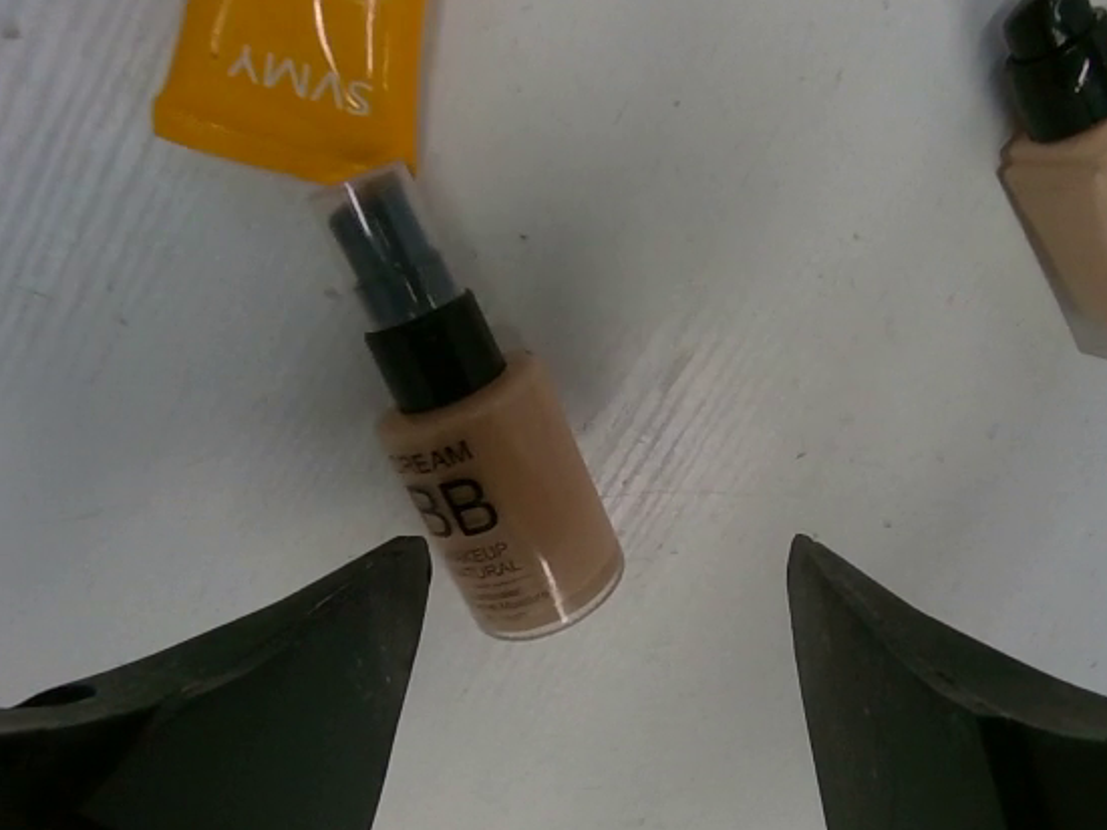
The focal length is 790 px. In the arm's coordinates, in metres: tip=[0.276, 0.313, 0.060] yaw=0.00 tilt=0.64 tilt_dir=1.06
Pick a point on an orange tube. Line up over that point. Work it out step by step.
Orange tube: at (306, 63)
Where the gripper would land: (584, 526)
Error right in the image ≈ -0.044 m
Error up in the image ≈ 0.086 m
Image right, in the arm's axes = (cos(yaw), sin(yaw)) = (cos(0.00), sin(0.00)) = (1.000, 0.000)
Image up, in the arm's axes = (-sin(yaw), cos(yaw)) = (0.000, 1.000)
Move = error right × image right + error up × image up = -0.044 × (1.000, 0.000) + 0.086 × (0.000, 1.000) = (-0.044, 0.086) m
New position = tip + move = (0.276, 0.313) + (-0.044, 0.086) = (0.232, 0.399) m
Distance to move = √((-0.044)² + 0.086²) = 0.097 m
Lined up before moving (within 0.02 m)? 0.097 ≥ 0.02, so no
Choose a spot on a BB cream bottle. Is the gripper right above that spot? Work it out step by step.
BB cream bottle: at (488, 478)
Where the gripper would land: (584, 526)
Error right in the image ≈ -0.020 m
Error up in the image ≈ 0.014 m
Image right, in the arm's axes = (cos(yaw), sin(yaw)) = (cos(0.00), sin(0.00)) = (1.000, 0.000)
Image up, in the arm's axes = (-sin(yaw), cos(yaw)) = (0.000, 1.000)
Move = error right × image right + error up × image up = -0.020 × (1.000, 0.000) + 0.014 × (0.000, 1.000) = (-0.020, 0.014) m
New position = tip + move = (0.276, 0.313) + (-0.020, 0.014) = (0.256, 0.327) m
Distance to move = √((-0.020)² + 0.014²) = 0.024 m
Lined up (within 0.02 m)? 0.024 ≥ 0.02, so no
